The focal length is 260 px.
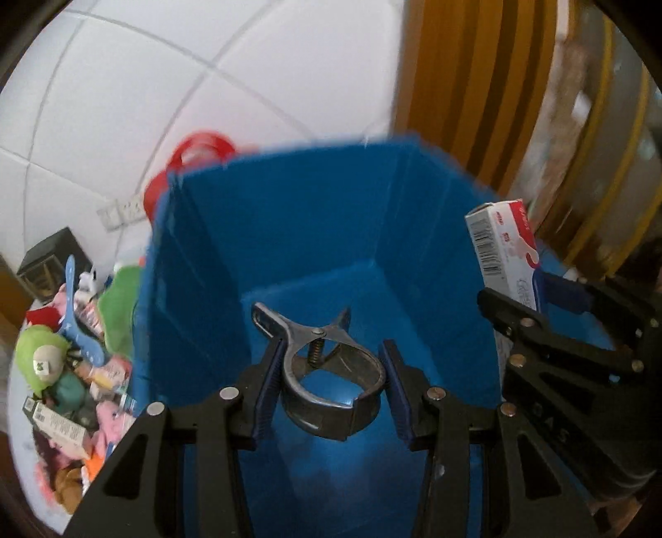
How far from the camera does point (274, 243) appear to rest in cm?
45.1

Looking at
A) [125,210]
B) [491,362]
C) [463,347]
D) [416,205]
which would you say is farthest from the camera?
[125,210]

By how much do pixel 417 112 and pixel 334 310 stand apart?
0.482 meters

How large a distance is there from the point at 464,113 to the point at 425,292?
44.7 centimetres

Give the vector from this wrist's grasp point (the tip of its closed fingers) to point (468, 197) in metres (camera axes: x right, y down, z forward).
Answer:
(0.192, -0.149, 0.170)

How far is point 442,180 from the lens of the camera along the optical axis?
34.2 centimetres

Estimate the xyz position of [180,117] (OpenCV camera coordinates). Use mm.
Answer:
(-337, -368, 414)

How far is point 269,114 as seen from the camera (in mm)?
481

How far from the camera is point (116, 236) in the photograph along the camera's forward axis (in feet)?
1.863

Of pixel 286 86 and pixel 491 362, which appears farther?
pixel 286 86

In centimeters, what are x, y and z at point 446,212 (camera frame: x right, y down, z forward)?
(17.9, -10.4, 35.2)

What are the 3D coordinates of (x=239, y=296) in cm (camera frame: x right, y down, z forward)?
(-18.4, 3.3, 49.6)

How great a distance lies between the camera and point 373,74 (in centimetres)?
44.7

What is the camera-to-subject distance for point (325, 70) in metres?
0.423

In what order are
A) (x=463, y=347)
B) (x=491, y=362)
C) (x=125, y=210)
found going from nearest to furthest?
(x=491, y=362) → (x=463, y=347) → (x=125, y=210)

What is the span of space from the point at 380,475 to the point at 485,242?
386mm

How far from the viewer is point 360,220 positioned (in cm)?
47.4

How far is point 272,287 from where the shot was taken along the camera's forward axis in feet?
1.733

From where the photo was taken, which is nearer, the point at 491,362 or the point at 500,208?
the point at 500,208

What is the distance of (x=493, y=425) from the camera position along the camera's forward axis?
6.1 centimetres

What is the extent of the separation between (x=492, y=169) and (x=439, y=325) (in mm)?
523

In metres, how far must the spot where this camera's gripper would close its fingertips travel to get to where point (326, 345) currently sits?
0.007

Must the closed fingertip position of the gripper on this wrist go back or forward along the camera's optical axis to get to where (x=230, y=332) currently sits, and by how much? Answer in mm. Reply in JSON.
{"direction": "forward", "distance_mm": 227}

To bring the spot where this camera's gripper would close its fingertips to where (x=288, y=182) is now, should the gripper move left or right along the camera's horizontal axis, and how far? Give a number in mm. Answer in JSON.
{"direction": "left", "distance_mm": 64}

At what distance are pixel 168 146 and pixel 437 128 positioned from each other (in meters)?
0.643

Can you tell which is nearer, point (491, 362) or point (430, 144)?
point (491, 362)

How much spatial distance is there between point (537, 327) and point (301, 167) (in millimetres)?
362
